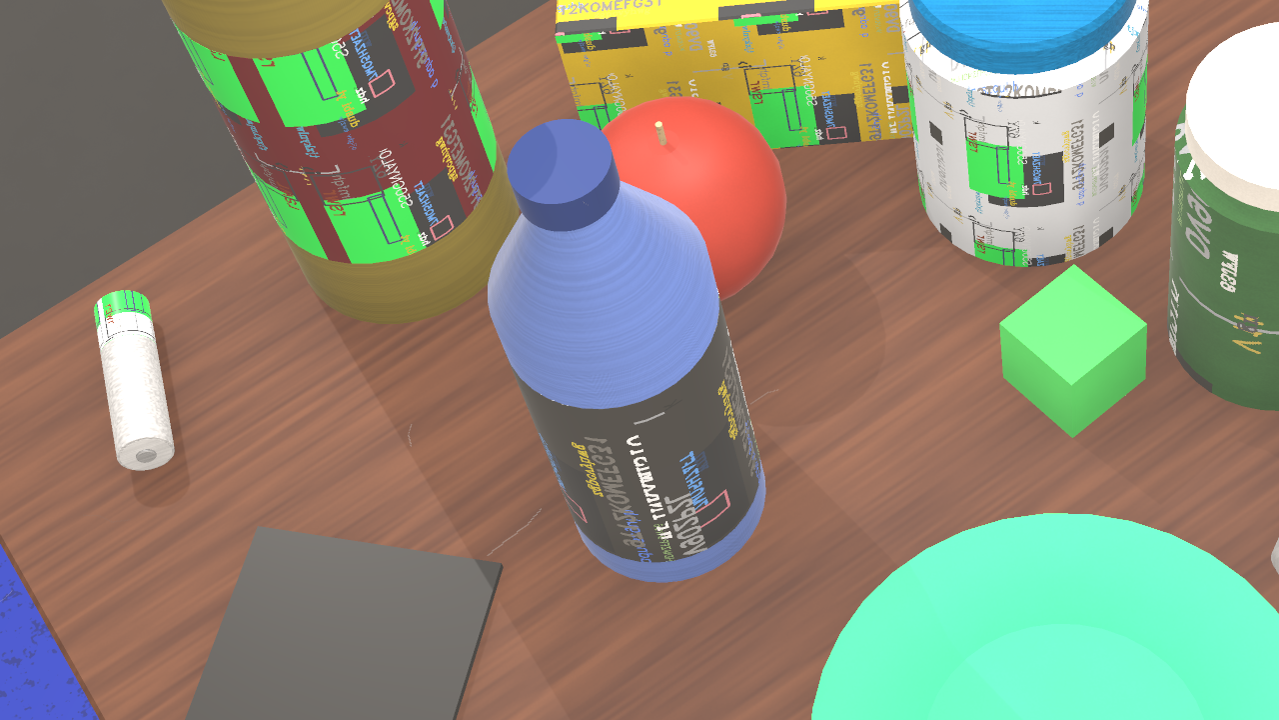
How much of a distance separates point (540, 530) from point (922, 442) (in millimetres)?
137

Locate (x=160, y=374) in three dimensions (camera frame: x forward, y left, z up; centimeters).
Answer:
(83.8, 18.0, -0.5)

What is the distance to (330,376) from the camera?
0.837m

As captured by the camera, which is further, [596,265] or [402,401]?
[402,401]

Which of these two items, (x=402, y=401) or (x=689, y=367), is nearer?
(x=689, y=367)

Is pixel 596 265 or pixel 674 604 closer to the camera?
pixel 596 265

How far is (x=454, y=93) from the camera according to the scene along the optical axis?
2.554 feet

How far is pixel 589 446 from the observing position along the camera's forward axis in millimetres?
693

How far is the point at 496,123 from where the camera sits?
891 mm

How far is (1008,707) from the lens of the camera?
71.6 cm

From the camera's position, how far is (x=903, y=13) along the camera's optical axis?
0.749 meters

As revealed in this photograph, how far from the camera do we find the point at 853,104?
83.5cm

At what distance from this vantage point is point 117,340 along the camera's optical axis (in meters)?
0.837

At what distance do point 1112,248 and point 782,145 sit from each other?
0.133 metres

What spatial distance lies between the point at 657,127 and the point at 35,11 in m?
0.517

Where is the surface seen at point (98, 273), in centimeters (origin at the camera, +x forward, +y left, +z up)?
(131.7, 31.9, 5.1)

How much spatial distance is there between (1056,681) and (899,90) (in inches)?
9.19
